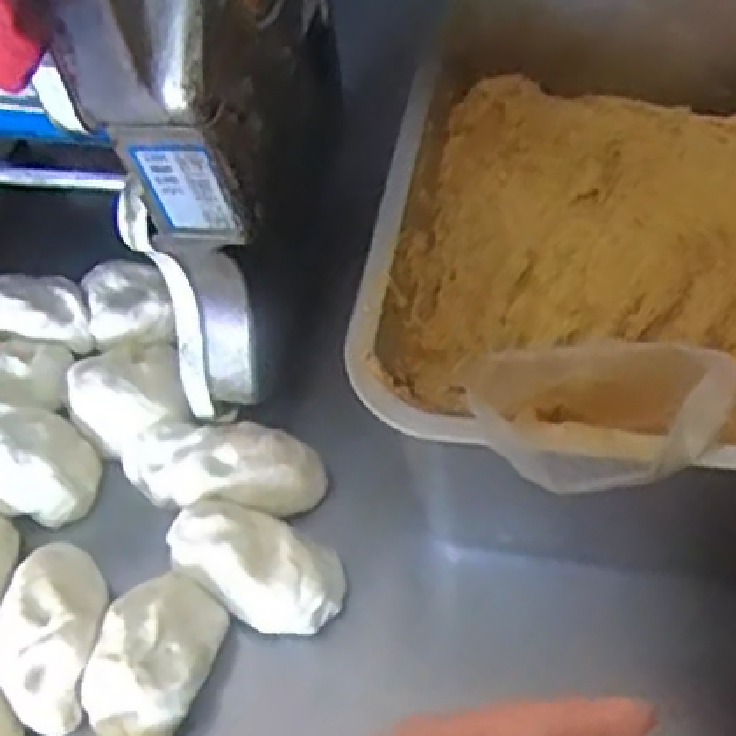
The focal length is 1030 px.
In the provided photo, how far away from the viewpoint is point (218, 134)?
0.426m

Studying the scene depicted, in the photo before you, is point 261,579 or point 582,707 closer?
point 582,707

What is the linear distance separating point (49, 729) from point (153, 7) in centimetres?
34.5

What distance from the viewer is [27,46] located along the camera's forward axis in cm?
36.4

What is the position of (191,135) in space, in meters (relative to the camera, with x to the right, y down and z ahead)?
(-0.071, -0.093, 0.425)

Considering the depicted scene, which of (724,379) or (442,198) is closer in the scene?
(724,379)

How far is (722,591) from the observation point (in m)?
0.548

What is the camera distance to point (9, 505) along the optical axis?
588 millimetres

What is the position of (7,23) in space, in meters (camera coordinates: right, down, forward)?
(-0.118, -0.113, 0.351)

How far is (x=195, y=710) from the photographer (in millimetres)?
524

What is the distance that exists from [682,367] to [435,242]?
0.756 feet

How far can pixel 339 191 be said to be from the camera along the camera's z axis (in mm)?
745

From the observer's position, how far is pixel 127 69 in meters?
0.401

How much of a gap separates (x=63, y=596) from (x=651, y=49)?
19.19 inches

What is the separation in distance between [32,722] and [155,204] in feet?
0.860

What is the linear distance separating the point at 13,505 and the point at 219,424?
0.123 metres

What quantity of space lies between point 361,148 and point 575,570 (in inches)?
14.04

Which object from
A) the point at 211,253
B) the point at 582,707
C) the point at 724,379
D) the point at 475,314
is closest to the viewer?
the point at 582,707

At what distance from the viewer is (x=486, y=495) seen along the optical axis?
524mm

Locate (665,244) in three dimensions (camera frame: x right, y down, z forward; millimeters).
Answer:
(167, -69, 575)

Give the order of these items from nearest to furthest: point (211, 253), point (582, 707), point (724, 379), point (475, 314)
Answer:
point (582, 707)
point (724, 379)
point (211, 253)
point (475, 314)

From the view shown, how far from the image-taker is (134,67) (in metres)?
0.400

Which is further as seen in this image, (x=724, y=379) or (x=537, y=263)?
(x=537, y=263)
